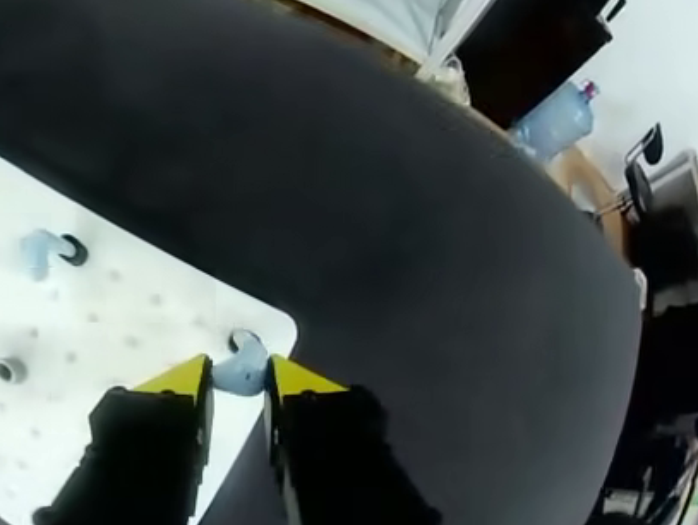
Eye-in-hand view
Could you figure out which of point (462, 19) and point (98, 153) is farther away? Format: JSON
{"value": "point (462, 19)"}
For this image, determine the depth of point (446, 33). Report lengths in cm. A rough figure will do. Format: JSON
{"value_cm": 104}
Does the gap between the lens and point (167, 282) exceed 20 centimetres? Format: JSON
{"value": false}
